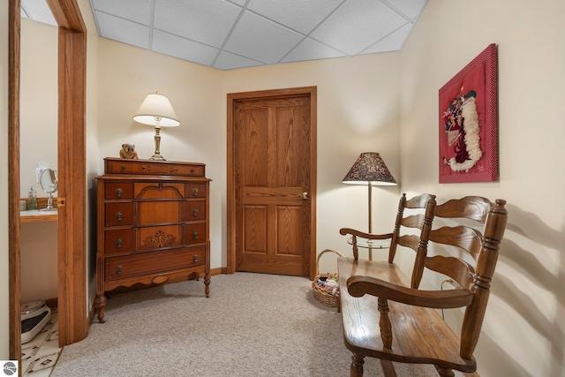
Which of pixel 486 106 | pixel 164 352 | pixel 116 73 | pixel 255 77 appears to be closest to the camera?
pixel 486 106

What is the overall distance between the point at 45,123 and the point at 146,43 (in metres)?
1.17

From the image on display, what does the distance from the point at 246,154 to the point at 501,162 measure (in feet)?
7.95

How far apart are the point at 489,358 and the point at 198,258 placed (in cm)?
209

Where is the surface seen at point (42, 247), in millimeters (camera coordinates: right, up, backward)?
(-2060, -508, -2107)

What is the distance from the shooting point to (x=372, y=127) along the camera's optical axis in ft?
8.87

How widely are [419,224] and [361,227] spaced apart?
1.20 meters

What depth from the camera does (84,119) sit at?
1686 mm

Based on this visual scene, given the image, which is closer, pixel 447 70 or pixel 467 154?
pixel 467 154

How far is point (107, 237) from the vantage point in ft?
6.12

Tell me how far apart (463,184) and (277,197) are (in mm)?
1910

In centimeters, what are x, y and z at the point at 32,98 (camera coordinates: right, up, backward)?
(-209, 75, -204)

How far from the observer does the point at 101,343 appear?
165cm

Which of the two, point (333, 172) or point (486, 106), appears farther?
point (333, 172)

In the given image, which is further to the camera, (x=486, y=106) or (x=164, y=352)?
(x=164, y=352)

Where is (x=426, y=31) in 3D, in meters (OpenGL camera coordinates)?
(1.11, 1.21, -1.89)

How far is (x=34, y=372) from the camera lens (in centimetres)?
138

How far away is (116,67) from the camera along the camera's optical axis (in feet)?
7.92

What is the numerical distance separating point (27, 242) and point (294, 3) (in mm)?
2923

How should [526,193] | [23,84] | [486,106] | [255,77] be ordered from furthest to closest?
[255,77], [23,84], [486,106], [526,193]

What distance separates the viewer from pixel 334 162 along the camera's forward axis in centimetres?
278

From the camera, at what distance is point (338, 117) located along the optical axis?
109 inches

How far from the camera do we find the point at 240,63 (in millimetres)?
2848
